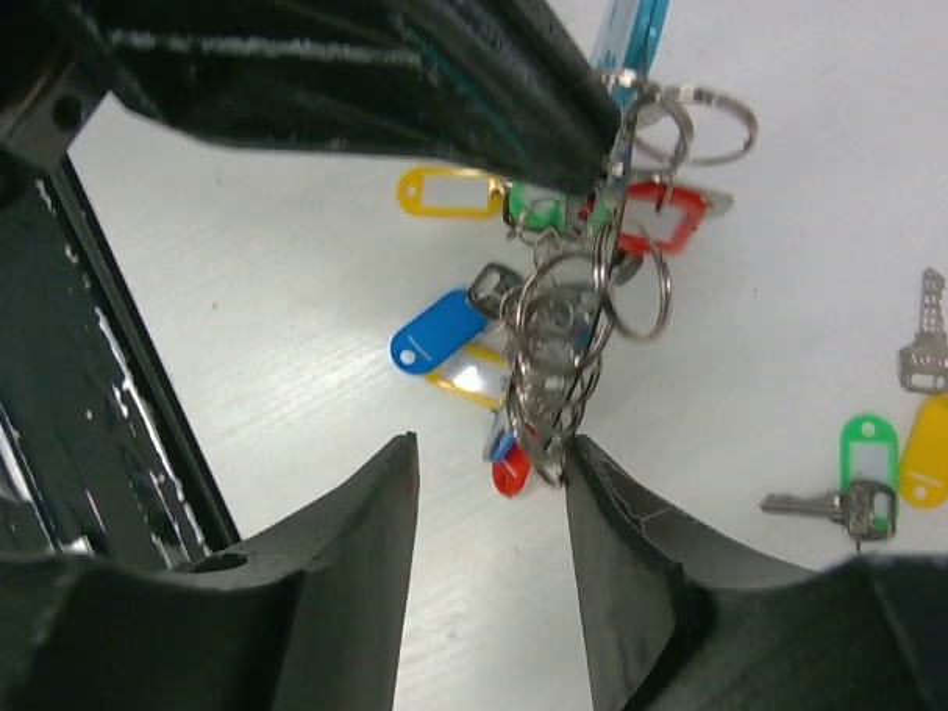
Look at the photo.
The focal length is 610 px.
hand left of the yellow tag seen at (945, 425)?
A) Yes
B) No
A

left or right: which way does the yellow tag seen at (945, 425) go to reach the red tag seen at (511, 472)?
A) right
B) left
B

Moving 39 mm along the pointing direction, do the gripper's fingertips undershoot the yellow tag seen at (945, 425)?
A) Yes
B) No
A

